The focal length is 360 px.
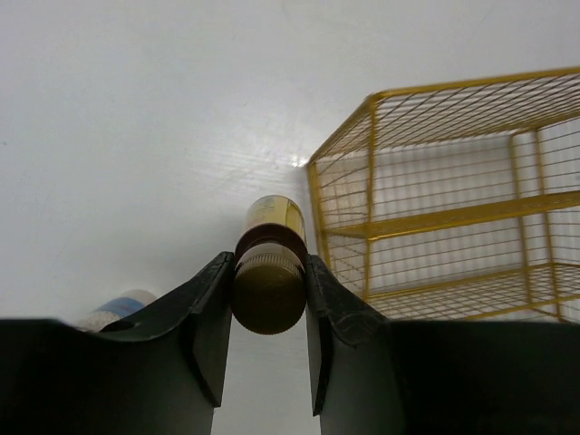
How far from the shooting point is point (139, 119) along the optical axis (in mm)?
397

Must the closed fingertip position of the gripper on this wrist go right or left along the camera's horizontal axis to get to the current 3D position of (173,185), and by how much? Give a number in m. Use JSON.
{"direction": "left", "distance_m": 0.118}

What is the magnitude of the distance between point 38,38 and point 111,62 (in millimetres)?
81

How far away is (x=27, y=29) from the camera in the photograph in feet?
1.270

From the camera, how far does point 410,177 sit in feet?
1.377

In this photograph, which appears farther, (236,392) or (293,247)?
(293,247)

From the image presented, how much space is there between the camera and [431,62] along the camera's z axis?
1.381 feet

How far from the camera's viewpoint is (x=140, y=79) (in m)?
0.396

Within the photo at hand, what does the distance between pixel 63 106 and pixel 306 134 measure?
27.3 cm

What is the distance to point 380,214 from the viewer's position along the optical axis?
418 mm

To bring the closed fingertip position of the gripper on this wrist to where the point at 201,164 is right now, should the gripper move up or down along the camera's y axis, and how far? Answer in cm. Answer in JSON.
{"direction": "up", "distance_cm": 8.1}

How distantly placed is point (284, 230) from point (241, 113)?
0.291m

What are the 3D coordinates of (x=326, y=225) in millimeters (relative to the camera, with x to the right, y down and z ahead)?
(49, 5, 405)

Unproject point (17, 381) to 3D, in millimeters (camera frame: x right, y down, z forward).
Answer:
(-23, 14, 31)

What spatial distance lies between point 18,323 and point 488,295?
49.0 centimetres

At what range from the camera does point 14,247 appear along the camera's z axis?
0.391 m

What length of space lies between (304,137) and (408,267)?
197 millimetres

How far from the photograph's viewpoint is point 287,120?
409 millimetres

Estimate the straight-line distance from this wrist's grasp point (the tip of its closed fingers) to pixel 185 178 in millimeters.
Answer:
281

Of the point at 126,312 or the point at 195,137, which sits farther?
the point at 195,137

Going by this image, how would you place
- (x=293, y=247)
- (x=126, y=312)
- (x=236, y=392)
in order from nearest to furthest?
(x=236, y=392) < (x=293, y=247) < (x=126, y=312)

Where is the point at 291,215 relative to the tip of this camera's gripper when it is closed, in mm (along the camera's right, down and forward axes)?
(9, -19, 19)

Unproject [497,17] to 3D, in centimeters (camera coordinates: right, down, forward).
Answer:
(25.9, -24.6, 42.6)

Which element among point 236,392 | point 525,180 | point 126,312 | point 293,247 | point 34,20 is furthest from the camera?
point 525,180

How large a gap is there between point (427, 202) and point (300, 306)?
0.375 metres

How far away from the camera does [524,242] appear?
433 mm

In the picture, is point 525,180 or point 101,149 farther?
point 525,180
